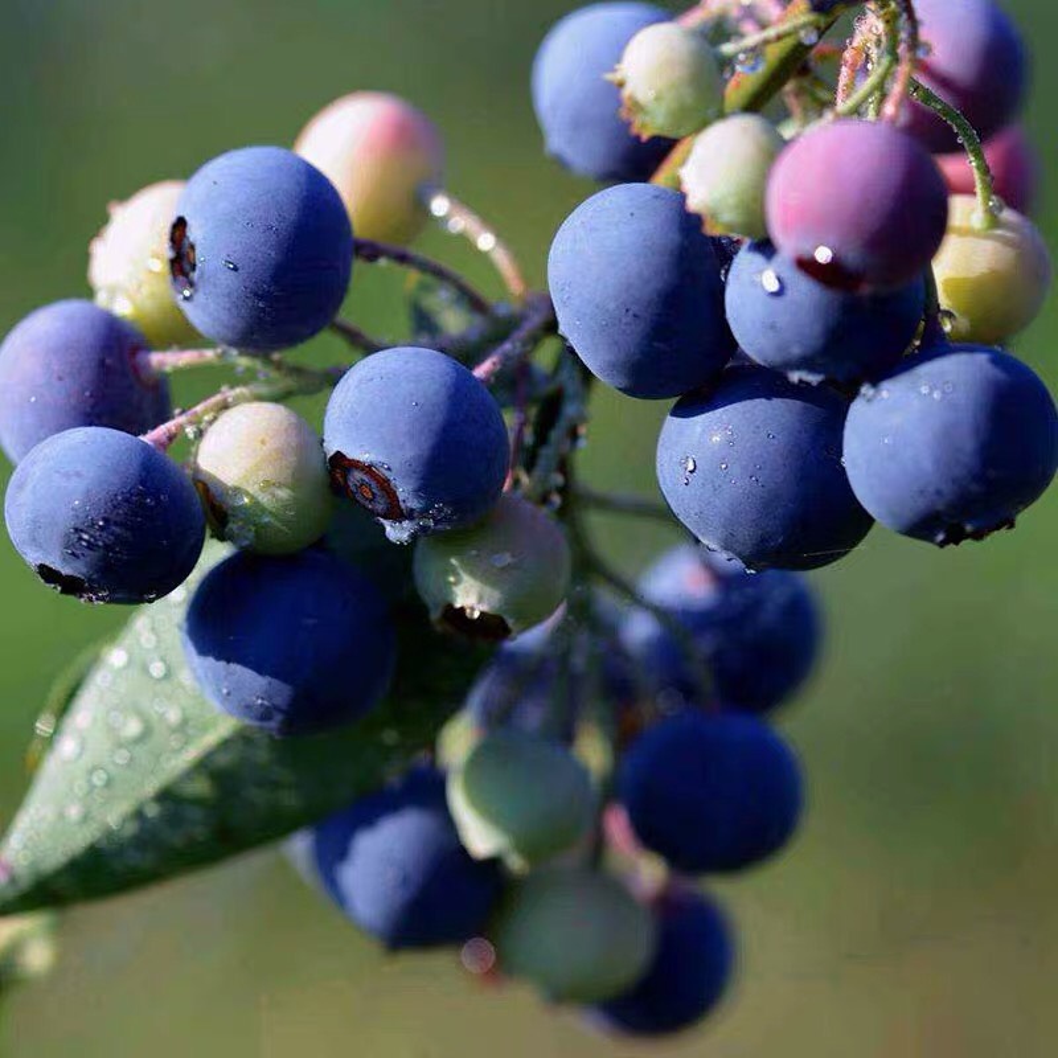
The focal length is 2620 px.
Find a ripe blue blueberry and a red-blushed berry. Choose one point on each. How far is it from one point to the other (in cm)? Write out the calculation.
Ripe blue blueberry: pixel (640, 292), depth ≈ 16.6 cm
Red-blushed berry: pixel (857, 205), depth ≈ 15.3 cm
Difference across the image ≈ 1.3 cm
Depth difference = 16.6 - 15.3 = 1.3 cm
Total distance = sqrt(difference across the image^2 + depth difference^2) = sqrt(1.3^2 + 1.3^2) = 1.8 cm
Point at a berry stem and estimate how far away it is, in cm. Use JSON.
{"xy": [972, 152], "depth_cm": 16.9}
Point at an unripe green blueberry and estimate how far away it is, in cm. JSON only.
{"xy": [142, 266], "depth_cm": 19.6}
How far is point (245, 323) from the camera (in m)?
0.18
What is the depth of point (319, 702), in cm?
18.8
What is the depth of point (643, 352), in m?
0.17
